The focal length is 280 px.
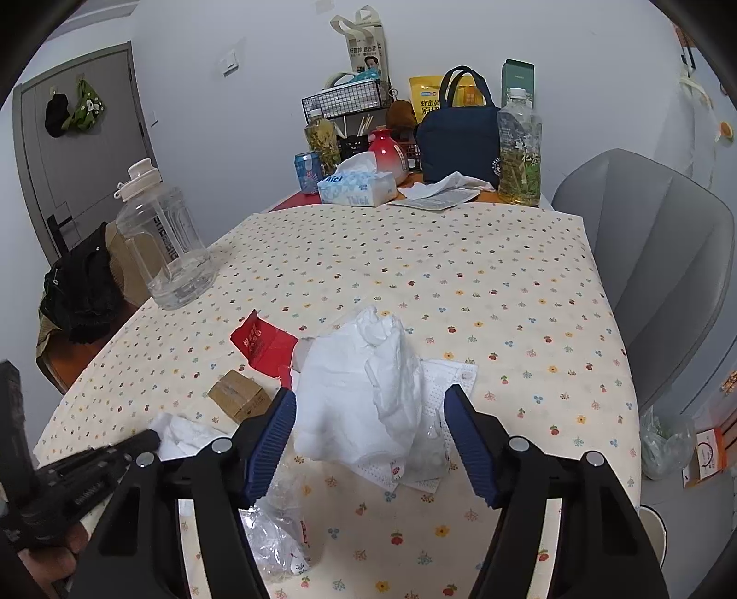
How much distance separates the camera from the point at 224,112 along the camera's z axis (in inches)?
35.18

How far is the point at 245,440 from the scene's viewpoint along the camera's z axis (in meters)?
0.076

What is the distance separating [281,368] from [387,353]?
11.5cm

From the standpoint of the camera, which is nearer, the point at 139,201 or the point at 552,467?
the point at 552,467

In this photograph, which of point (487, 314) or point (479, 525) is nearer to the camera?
point (479, 525)

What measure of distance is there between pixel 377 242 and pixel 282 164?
875 mm

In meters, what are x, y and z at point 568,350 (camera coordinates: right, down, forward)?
(0.173, 0.030, 0.200)

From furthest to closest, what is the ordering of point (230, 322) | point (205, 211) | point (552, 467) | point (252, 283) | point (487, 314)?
point (205, 211)
point (252, 283)
point (230, 322)
point (487, 314)
point (552, 467)

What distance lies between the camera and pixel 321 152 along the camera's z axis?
68.1cm

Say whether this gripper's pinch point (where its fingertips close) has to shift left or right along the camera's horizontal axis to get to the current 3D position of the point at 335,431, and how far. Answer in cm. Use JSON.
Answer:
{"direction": "left", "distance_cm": 2.0}

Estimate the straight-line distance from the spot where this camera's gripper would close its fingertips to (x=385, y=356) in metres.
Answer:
0.024

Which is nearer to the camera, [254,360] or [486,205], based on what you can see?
[254,360]

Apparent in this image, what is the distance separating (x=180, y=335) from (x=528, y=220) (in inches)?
21.28

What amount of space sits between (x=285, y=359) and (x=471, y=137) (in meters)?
0.543

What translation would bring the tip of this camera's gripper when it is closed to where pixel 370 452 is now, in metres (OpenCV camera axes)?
(0.000, 0.035, 0.008)

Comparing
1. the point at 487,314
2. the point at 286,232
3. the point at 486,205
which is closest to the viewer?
the point at 487,314

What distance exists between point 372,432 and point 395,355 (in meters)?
0.045

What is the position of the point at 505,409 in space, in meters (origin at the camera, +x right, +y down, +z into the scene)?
(0.097, 0.066, 0.176)

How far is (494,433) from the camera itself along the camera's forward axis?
7.8 centimetres

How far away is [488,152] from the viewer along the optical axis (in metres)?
0.473

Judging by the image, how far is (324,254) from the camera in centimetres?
38.8

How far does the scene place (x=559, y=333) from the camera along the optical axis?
21.6 cm

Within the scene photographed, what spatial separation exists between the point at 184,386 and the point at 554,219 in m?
0.572

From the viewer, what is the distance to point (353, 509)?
0.467 feet

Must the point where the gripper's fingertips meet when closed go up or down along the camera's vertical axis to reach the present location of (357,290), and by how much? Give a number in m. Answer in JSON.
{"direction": "up", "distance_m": 0.065}

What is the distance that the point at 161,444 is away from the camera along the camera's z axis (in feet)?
0.552

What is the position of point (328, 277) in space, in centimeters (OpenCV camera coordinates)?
(-4.9, -4.7, 34.0)
